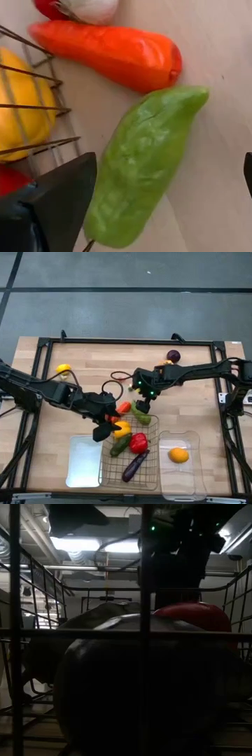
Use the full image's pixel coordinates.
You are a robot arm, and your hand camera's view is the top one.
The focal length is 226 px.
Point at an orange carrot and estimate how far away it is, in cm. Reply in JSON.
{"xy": [108, 52], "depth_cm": 15.1}
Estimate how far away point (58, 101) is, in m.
0.203
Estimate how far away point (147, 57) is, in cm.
13.8
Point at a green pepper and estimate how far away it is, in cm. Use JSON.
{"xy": [145, 161], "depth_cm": 13.3}
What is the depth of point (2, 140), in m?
0.154
